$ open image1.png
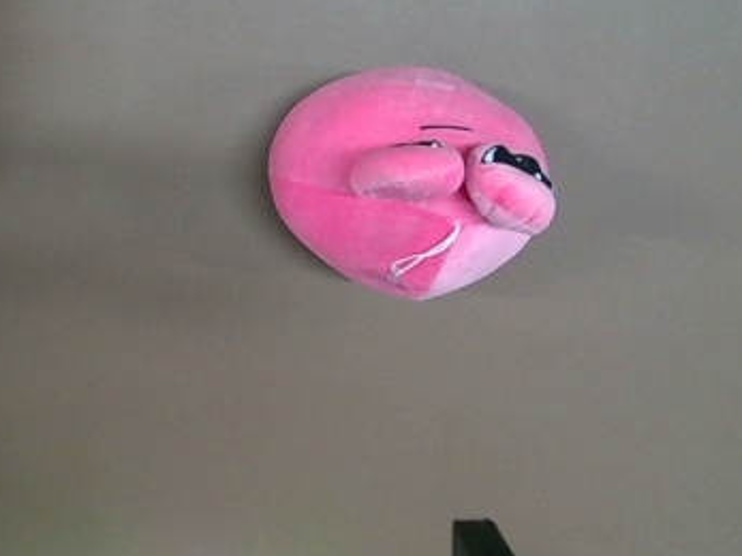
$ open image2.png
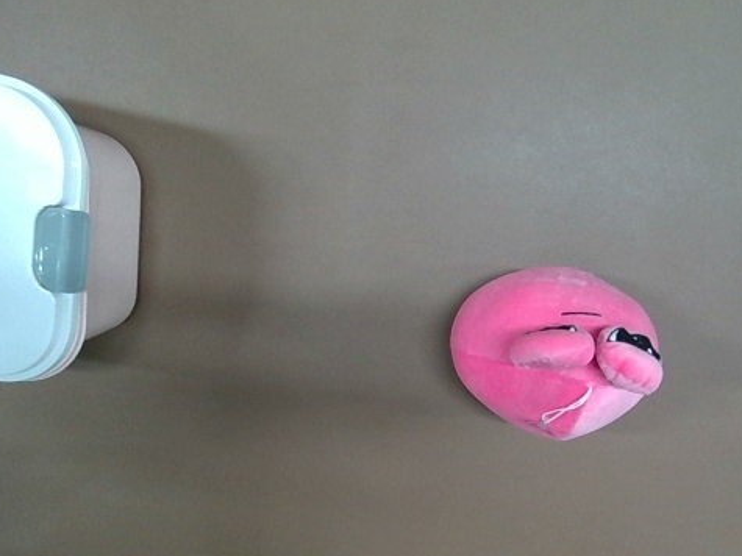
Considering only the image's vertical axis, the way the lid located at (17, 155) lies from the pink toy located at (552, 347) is up.
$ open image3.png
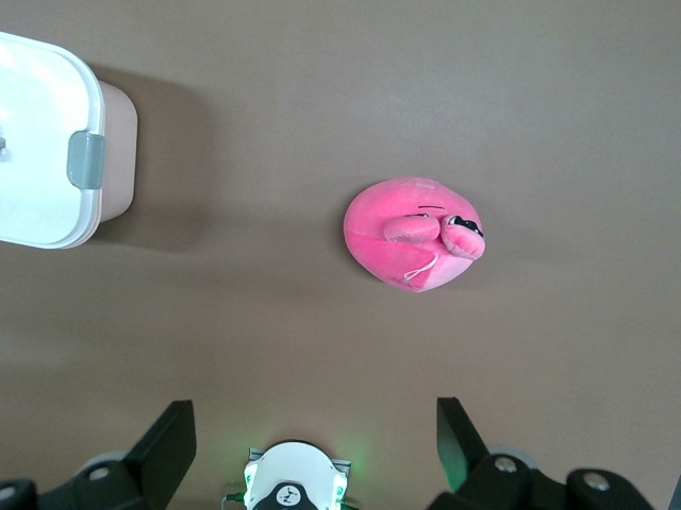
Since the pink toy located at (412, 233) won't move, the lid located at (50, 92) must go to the right in the image to meet it.
